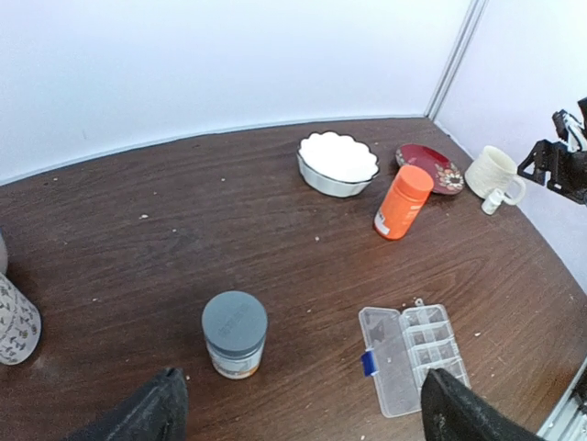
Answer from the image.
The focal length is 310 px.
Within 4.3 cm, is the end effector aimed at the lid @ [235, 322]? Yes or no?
no
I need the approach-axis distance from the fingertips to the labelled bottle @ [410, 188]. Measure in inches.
12.3 in
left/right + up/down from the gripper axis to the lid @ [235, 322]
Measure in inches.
left 2.1 in, down 2.8 in
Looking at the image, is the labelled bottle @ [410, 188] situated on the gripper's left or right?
right
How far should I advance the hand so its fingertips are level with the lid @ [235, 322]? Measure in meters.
0.115 m
